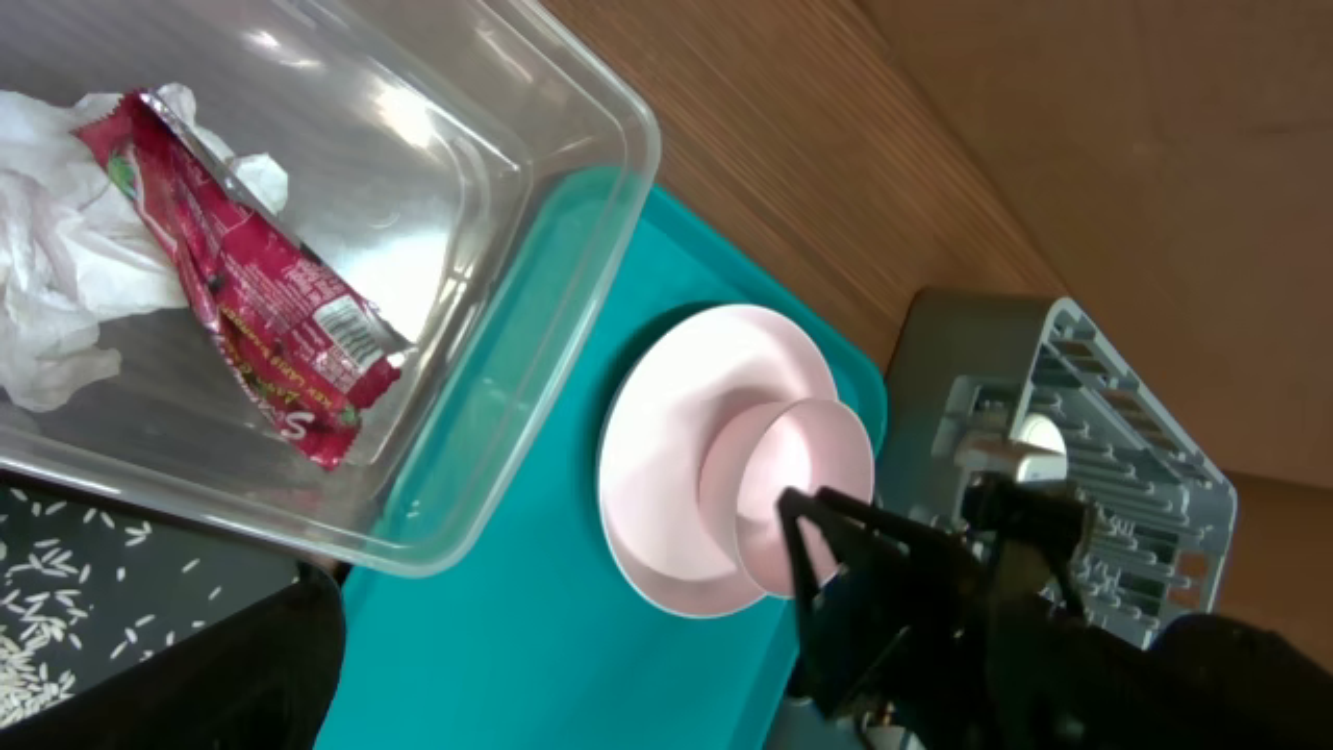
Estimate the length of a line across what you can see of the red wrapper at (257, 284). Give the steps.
Real size ≈ 13.1 cm
Opposite edges: (117, 106), (360, 414)
Size in the image = √((360 - 117)² + (414 - 106)²) = 392 px
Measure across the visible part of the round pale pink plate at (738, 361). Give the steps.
Real size ≈ 18.1 cm
Opposite edges: (650, 600), (759, 307)
Size in the image = √((759 - 650)² + (600 - 307)²) = 313 px
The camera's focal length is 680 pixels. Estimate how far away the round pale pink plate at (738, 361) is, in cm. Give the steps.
Depth = focal length · real size / size in the image = 680 · 18.1 / 313 = 39.3 cm
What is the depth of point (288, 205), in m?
0.273
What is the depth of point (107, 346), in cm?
24.4
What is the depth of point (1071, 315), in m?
0.464
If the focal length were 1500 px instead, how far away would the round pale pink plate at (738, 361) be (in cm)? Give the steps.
Depth = focal length · real size / size in the image = 1500 · 18.1 / 313 = 86.7 cm
